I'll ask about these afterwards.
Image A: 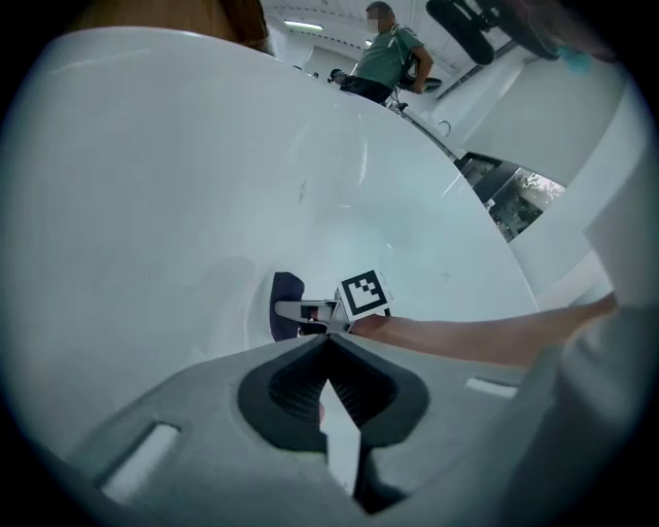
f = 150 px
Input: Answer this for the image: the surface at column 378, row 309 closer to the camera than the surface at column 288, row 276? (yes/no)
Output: Yes.
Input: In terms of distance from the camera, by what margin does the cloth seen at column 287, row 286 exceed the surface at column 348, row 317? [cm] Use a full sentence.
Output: The depth of the cloth seen at column 287, row 286 exceeds that of the surface at column 348, row 317 by 8.5 cm.
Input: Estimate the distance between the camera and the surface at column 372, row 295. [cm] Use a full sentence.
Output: In camera coordinates, the surface at column 372, row 295 has a depth of 21.1 cm.
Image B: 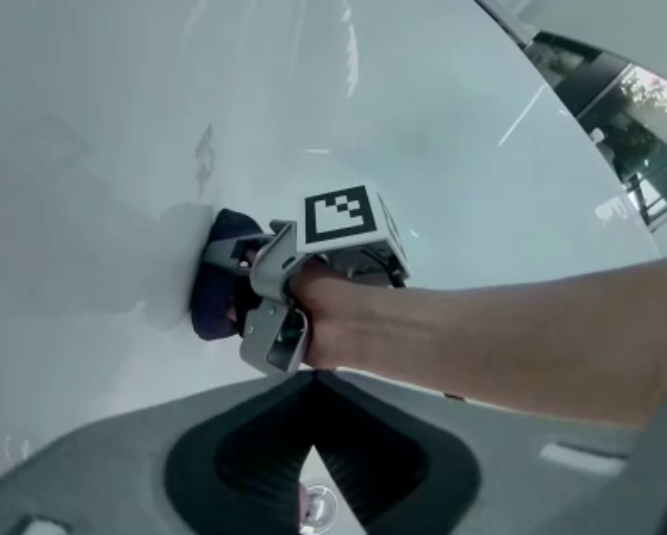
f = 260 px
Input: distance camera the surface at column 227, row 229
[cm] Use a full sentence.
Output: From the lens, the surface at column 227, row 229 is about 27.5 cm away.
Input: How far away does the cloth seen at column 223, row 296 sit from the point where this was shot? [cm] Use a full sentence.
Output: The cloth seen at column 223, row 296 sits 24.6 cm from the camera.
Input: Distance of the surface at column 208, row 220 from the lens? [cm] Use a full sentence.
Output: From the lens, the surface at column 208, row 220 is about 25.0 cm away.
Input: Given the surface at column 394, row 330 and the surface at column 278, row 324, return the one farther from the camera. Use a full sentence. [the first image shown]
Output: Of the surface at column 394, row 330 and the surface at column 278, row 324, the one with the larger depth is the surface at column 278, row 324.
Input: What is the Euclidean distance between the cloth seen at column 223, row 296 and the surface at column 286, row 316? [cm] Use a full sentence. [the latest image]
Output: The actual distance between the cloth seen at column 223, row 296 and the surface at column 286, row 316 is close to 10.2 cm.
